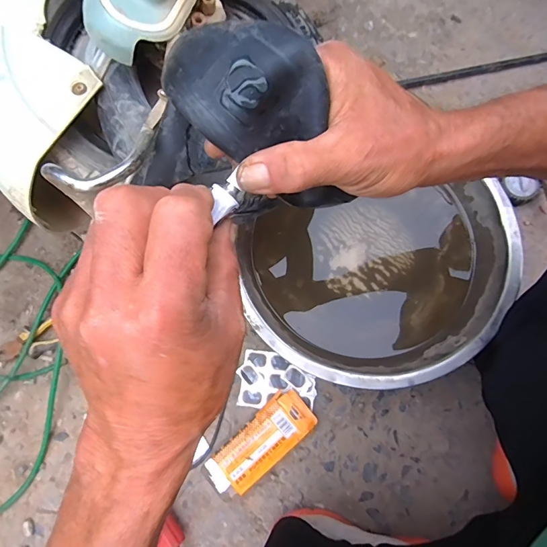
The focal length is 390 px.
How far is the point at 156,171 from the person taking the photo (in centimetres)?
33.7

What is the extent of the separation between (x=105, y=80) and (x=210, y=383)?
1.036 ft

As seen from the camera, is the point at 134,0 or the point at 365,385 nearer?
the point at 134,0

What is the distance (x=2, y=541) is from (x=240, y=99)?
31.24 inches

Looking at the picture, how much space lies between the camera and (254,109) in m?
0.193

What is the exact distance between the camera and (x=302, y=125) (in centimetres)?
20.9

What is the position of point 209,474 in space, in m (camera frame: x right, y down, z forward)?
(-0.101, 0.320, 0.616)

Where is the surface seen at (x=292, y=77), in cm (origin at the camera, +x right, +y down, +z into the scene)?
(1.0, -9.7, 19.3)

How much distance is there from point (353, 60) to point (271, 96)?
49mm

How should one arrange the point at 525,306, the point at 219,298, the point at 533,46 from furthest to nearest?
the point at 533,46
the point at 525,306
the point at 219,298

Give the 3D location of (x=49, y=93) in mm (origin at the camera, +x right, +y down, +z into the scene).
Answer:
(-199, -160, 343)

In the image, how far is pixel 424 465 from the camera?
2.078ft

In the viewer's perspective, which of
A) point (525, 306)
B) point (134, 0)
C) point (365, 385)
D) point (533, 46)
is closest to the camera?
point (134, 0)

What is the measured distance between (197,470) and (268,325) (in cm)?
31.1

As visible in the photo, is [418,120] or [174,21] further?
[174,21]

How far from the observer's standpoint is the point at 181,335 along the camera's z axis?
157 mm

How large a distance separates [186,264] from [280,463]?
1.897 ft

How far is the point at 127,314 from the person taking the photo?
0.152 m

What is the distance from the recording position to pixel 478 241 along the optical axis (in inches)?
21.72

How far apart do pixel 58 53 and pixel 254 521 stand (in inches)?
26.48

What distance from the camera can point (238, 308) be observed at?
0.662 feet

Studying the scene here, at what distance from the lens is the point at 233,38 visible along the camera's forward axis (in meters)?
0.192

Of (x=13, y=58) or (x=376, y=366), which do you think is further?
(x=376, y=366)
